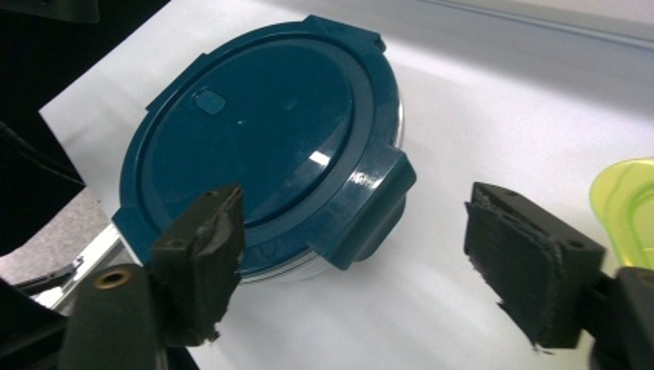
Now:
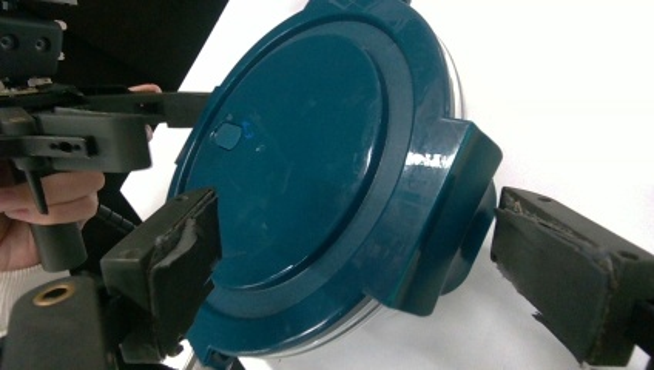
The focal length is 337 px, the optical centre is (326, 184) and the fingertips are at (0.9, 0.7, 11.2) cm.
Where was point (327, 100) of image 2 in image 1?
[307, 104]
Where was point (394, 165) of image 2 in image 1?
[346, 167]
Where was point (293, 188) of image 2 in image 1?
[264, 160]
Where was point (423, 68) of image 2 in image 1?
[384, 107]
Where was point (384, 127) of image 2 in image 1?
[347, 138]
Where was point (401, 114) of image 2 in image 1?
[361, 134]
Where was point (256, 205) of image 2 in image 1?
[230, 167]
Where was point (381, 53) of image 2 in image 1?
[357, 83]
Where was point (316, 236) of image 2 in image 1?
[277, 199]
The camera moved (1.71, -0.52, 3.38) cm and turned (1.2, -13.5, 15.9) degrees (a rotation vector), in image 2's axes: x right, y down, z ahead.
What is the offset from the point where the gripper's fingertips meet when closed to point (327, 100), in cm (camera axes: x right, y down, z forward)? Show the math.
Match in image 1: (307, 104)
Lens distortion: small
With the camera's turn undone = (307, 104) rotated by (-1.2, 13.5, -15.9) degrees = (365, 108)
Parallax in x = 365 − 327 = 38 px
Pixels from centre = 365 − 326 = 39 px
Depth = (focal length × move right − pixels from centre × move ahead) ÷ parallax = (337 × 1.71 − 39 × 3.38) ÷ 38 = (576.27 − 131.82) ÷ 38 = 444.45 ÷ 38 = 11.7 cm
Right of the camera = (x − centre x) × depth ÷ focal length = (327 − 326) × 11.7 ÷ 337 = 0.0 cm
Down from the camera = (y − centre y) × depth ÷ focal length = (100 − 184) × 11.7 ÷ 337 = -2.9 cm
From the fingertips = (right, down, depth) − fingertips = (0.0, -2.9, 11.7) − (0.9, 0.7, 11.2) = (-0.9, -3.6, 0.5) cm
Between the fingers? no
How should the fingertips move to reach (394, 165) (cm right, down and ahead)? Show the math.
Match in image 1: (346, 167)
Lens distortion: small
With the camera's turn undone = (346, 167) rotated by (-1.2, 13.5, -15.9) degrees = (422, 157)
Parallax in x = 422 − 394 = 28 px
Pixels from centre = 422 − 326 = 96 px
Depth = (focal length × move right − pixels from centre × move ahead) ÷ parallax = (337 × 1.71 − 96 × 3.38) ÷ 28 = (576.27 − 324.48) ÷ 28 = 251.79 ÷ 28 = 9.0 cm
Right of the camera = (x − centre x) × depth ÷ focal length = (394 − 326) × 9.0 ÷ 337 = 1.8 cm
Down from the camera = (y − centre y) × depth ÷ focal length = (165 − 184) × 9.0 ÷ 337 = -0.5 cm
From the fingertips = (right, down, depth) − fingertips = (1.8, -0.5, 9.0) − (0.9, 0.7, 11.2) = (0.9, -1.2, -2.2) cm
Between the fingers? maybe
